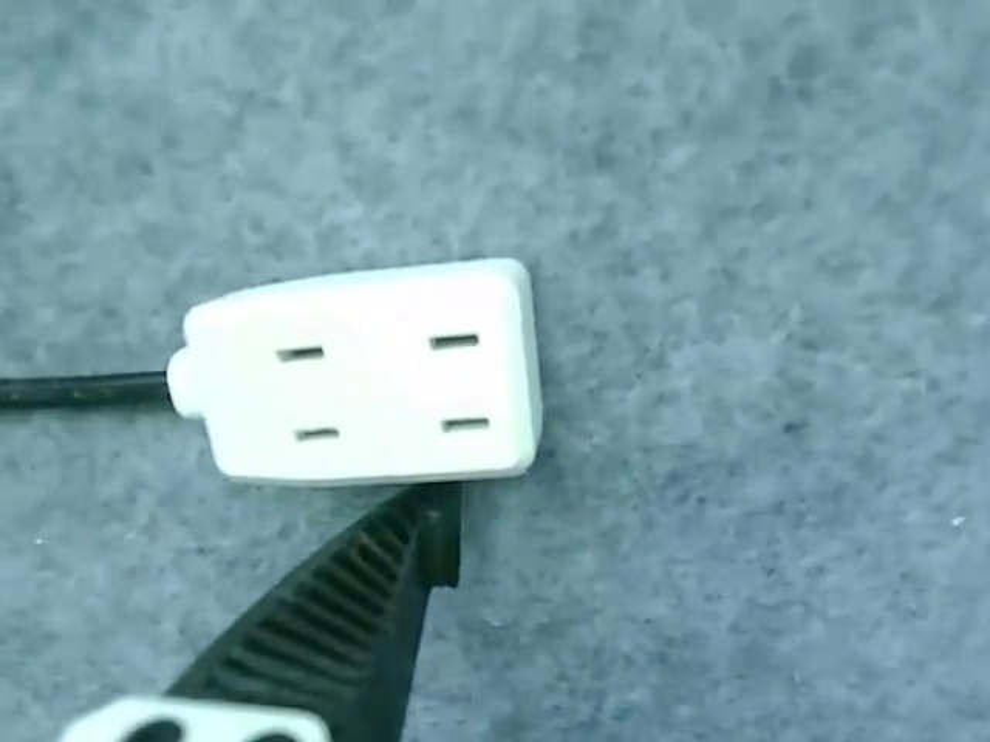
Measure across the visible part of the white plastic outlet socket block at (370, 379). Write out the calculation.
Physical span ≈ 5.7 cm
Endpoints: (171, 397), (537, 364)
Apparent span = sqrt((537 - 171)^2 + (397 - 364)^2) = 367 px
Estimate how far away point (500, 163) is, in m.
0.106
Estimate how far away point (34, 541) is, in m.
0.128
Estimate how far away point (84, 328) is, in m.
0.116
